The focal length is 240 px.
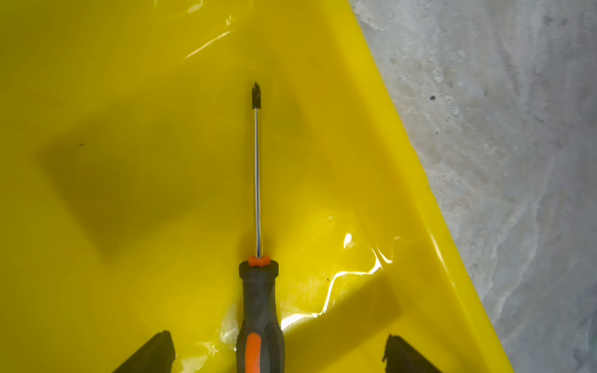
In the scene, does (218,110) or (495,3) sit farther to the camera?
(495,3)

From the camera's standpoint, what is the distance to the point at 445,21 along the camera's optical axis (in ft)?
0.58

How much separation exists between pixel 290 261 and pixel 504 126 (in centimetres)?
18.1

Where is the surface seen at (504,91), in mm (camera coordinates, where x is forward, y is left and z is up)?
(186, -147, 63)

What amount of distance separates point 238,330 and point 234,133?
12.7 cm

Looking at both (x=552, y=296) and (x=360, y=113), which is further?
(x=552, y=296)

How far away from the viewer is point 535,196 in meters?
0.20

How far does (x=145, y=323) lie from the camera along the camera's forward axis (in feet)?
0.47

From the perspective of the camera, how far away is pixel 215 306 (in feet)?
0.52

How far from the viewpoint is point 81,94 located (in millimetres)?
129

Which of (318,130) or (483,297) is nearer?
(318,130)

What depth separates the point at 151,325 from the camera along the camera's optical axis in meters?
0.15

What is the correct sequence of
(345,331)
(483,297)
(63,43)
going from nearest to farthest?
(63,43) → (345,331) → (483,297)

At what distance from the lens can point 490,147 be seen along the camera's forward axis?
0.19 meters

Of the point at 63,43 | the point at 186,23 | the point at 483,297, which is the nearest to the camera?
the point at 63,43

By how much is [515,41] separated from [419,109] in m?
0.08

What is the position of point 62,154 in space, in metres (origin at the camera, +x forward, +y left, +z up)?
(0.131, 0.137, 0.018)

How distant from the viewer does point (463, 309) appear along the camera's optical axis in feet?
0.38

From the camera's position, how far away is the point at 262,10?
141mm

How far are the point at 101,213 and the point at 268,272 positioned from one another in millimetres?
107

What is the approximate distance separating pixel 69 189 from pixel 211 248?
8.8 cm

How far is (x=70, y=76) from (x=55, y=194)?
62mm

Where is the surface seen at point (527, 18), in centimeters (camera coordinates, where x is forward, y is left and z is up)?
(18.6, -16.0, 11.0)
